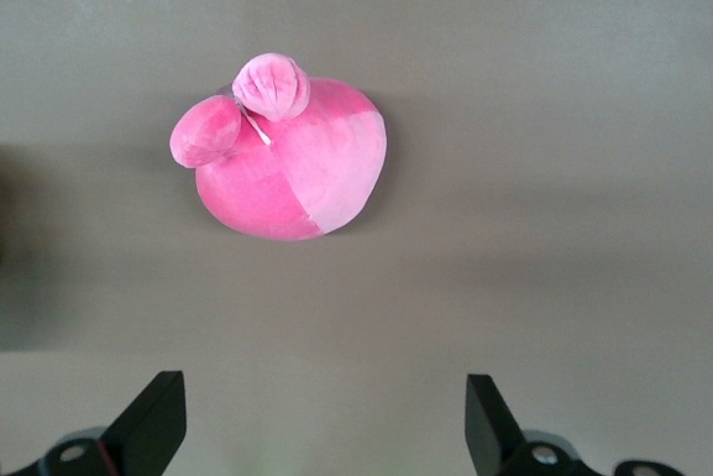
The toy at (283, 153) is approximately 173 mm in width.
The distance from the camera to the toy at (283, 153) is 378 mm.
